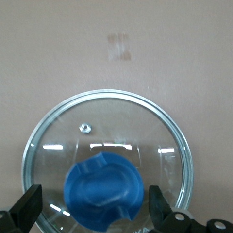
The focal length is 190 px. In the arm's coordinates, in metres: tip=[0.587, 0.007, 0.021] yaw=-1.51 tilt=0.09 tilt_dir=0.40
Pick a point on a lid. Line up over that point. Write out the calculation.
Lid: at (106, 122)
Going straight down, the gripper lands at: (95, 189)
Gap right in the image ≈ 0.009 m
Gap up in the image ≈ 0.058 m
Image right, in the arm's axes = (cos(yaw), sin(yaw)) = (cos(-1.51), sin(-1.51)) = (0.061, -0.998)
Image up, in the arm's axes = (-sin(yaw), cos(yaw)) = (0.998, 0.061)
Move = gap right * image right + gap up * image up = 0.009 * (0.061, -0.998) + 0.058 * (0.998, 0.061) = (0.058, -0.005) m
Goal = tip + move = (0.587, 0.007) + (0.058, -0.005) = (0.645, 0.002) m
Distance to move = sqrt(0.058^2 + (-0.005)^2) = 0.058 m
Lined up already (within 0.02 m)? 0.058 >= 0.02, so no
